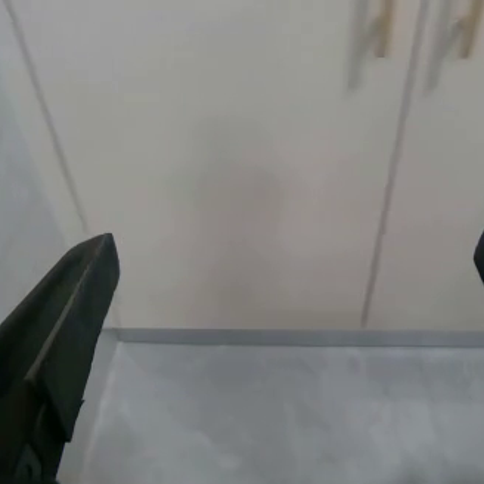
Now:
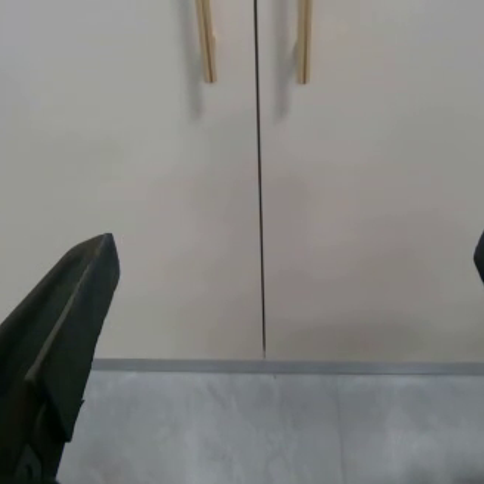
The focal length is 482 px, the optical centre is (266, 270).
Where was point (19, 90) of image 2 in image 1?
[199, 64]
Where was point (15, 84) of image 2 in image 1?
[196, 58]
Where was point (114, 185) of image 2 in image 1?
[264, 153]
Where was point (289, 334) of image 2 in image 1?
[393, 297]
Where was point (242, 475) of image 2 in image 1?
[347, 431]
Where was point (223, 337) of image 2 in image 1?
[331, 301]
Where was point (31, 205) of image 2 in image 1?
[183, 173]
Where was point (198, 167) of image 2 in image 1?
[345, 136]
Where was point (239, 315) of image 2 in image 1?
[351, 279]
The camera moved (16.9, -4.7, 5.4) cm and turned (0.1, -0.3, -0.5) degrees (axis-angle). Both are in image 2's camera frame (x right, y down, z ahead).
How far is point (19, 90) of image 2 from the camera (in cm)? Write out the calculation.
In image 1: (199, 64)
Lens distortion: small
Corrected for the turn = (199, 64) rotated by (-0.1, 0.3, 0.5) degrees = (203, 65)
Disparity in x = 203 − 19 = 184 px
Pixels from centre = 203 − 266 = -63 px
Depth = (focal length × move right − pixels from centre × move ahead) ÷ disparity = (482 × 16.9 − (-63) × 5.4) ÷ 184 = (8145.8 − (-340.2)) ÷ 184 = 8486 ÷ 184 = 46.1 cm
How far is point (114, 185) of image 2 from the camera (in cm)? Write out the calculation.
In image 1: (264, 153)
Lens distortion: small
Corrected for the turn = (264, 153) rotated by (-0.1, 0.3, 0.5) degrees = (268, 154)
Disparity in x = 268 − 114 = 154 px
Pixels from centre = 268 − 266 = 2 px
Depth = (focal length × move right − pixels from centre × move ahead) ÷ disparity = (482 × 16.9 − 2 × 5.4) ÷ 154 = (8145.8 − 10.8) ÷ 154 = 8135 ÷ 154 = 52.8 cm
